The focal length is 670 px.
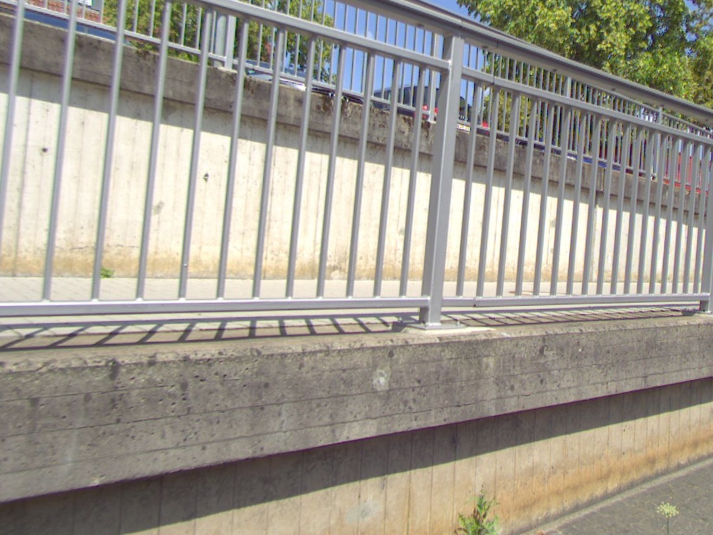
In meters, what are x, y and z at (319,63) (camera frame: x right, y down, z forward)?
(-0.13, -0.73, 2.50)

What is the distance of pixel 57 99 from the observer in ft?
17.5

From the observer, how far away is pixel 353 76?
2.50 m

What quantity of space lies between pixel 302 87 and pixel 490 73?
3642 millimetres

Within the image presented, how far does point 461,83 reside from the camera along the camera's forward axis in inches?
112

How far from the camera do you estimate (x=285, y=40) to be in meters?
2.43

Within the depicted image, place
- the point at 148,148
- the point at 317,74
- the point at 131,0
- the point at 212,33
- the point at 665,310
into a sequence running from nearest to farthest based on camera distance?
1. the point at 131,0
2. the point at 212,33
3. the point at 317,74
4. the point at 665,310
5. the point at 148,148

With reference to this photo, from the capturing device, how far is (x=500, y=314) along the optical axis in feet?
11.5

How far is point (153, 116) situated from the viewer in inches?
225

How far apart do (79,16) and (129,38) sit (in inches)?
6.4

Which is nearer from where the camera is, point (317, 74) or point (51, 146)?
point (317, 74)

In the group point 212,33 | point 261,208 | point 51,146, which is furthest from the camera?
point 261,208

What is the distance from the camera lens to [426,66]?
2.84 m

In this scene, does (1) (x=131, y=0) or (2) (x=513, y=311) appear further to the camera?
(2) (x=513, y=311)

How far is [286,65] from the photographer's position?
95.3 inches

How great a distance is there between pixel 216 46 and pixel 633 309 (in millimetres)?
3120

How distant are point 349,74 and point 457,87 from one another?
55 cm

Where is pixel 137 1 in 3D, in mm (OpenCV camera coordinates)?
(-669, -793, 2133)

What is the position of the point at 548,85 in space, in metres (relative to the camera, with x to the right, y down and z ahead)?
(0.93, -0.85, 3.14)

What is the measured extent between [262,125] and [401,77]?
3.71 meters

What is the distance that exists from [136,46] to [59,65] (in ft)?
11.8

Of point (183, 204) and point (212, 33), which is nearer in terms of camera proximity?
point (212, 33)

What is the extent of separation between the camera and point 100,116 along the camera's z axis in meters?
5.37
